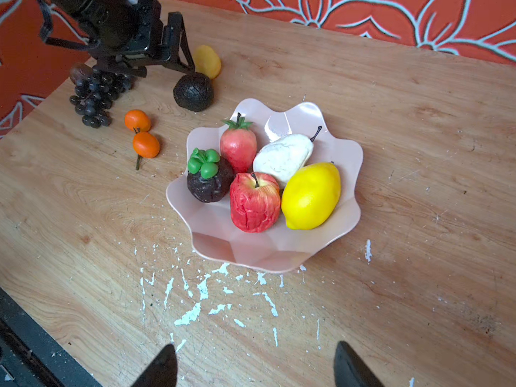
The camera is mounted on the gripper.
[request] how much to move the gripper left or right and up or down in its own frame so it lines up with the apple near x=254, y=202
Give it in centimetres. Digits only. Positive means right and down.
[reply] [0.1, 3.8]
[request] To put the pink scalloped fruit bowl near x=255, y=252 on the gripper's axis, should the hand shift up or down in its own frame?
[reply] down
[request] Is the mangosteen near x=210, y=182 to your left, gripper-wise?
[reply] yes
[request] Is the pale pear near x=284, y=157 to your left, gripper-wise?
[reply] no
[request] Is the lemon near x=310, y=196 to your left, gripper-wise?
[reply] no
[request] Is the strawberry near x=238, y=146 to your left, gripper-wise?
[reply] yes
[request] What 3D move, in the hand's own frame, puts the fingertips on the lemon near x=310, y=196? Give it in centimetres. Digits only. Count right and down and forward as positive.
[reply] [6.7, 2.7, 20.3]
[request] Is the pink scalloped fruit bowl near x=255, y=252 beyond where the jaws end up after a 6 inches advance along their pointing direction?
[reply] yes
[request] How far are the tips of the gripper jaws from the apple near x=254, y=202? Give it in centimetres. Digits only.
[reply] 21.5
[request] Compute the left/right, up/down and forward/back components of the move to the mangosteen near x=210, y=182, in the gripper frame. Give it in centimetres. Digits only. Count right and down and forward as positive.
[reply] [-5.4, 2.3, 23.5]
